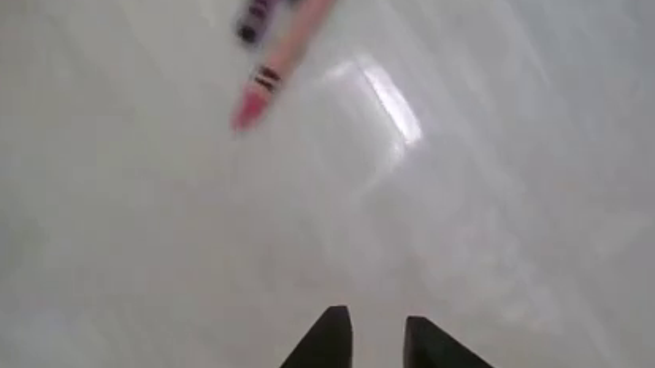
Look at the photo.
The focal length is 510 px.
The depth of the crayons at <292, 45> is 18.8 cm.
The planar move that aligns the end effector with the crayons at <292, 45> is 2.5 cm to the left and 6.1 cm up.
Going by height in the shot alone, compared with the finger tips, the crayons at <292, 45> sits higher.
